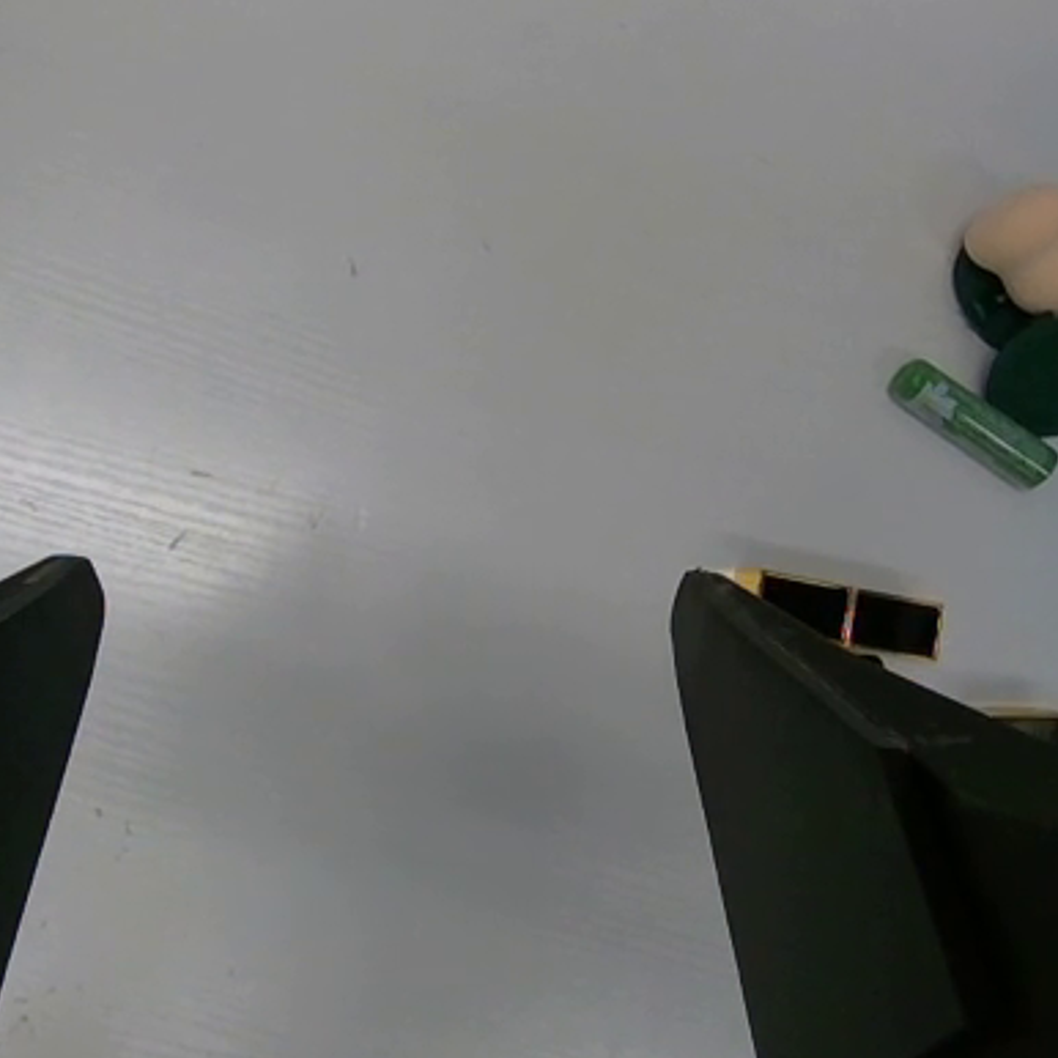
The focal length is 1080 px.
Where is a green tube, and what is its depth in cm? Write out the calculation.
Location: (925, 390)
Opposite edges: (897, 371), (1045, 475)
Size in the image = √((1045 - 897)² + (475 - 371)²) = 181 px
Physical size ≈ 7.0 cm
Distance from the camera = focal length · physical size / size in the image = 1080 · 7.0 / 181 = 41.8 cm
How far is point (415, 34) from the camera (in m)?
0.421
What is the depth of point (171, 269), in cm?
40.0
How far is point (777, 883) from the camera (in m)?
0.108
